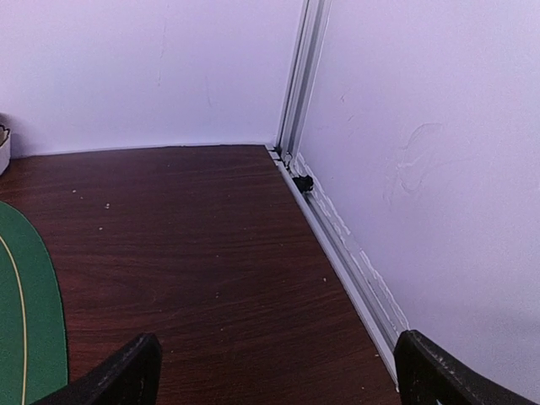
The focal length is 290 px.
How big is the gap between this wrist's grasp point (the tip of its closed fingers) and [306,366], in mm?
117

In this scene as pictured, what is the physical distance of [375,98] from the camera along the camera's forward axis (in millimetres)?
289

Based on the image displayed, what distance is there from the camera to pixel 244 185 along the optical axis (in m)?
0.352

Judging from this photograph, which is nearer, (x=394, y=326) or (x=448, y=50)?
(x=448, y=50)

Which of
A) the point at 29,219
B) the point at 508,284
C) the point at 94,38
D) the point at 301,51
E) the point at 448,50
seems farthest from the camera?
the point at 301,51

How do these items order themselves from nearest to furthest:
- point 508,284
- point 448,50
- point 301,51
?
point 508,284
point 448,50
point 301,51

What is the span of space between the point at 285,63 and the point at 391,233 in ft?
0.967

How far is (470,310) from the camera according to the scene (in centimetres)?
18.3

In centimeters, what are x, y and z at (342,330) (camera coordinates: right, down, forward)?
(5.6, 10.6, 21.5)

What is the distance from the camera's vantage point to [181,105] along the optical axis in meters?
0.397

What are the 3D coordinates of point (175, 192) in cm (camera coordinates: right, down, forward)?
(-11.4, -0.9, 31.7)

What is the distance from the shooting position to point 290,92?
43.0cm

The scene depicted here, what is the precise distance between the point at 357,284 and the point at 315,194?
6.82 inches

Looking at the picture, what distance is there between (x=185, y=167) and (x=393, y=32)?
0.978ft

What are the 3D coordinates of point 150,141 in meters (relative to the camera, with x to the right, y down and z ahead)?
(-0.192, -0.092, 0.412)

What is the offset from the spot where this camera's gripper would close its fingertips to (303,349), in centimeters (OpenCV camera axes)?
(2.1, 5.9, 10.5)

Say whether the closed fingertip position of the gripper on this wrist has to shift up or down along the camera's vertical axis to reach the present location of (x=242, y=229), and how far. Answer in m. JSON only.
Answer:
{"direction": "up", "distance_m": 0.025}

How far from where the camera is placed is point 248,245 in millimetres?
275

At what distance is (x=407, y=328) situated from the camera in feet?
0.801

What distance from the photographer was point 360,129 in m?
0.320

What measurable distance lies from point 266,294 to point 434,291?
15.2 cm

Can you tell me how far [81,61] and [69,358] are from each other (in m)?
0.362

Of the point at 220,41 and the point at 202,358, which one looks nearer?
the point at 202,358

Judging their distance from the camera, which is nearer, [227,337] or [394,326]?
[227,337]

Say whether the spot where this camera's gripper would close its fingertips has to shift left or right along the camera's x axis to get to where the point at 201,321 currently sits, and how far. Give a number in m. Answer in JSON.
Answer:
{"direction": "left", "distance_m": 0.057}

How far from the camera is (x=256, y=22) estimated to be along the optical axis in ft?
1.163

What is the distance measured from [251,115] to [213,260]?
270 millimetres
